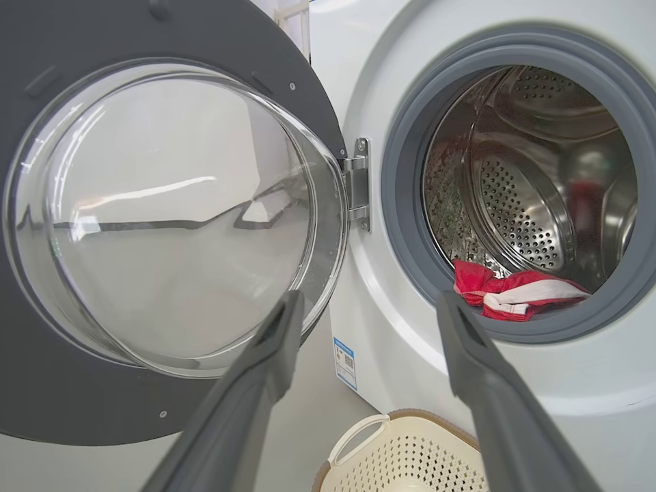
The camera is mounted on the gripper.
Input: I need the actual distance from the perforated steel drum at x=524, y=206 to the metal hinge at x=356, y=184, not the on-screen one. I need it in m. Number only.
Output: 0.418
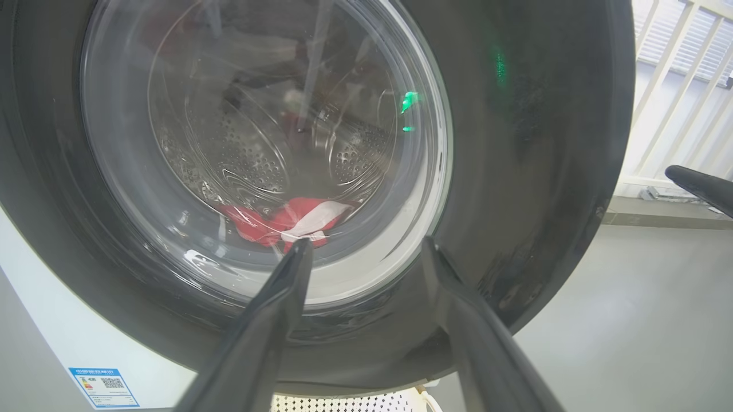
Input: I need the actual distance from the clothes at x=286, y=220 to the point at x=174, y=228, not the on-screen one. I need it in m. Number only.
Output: 0.131
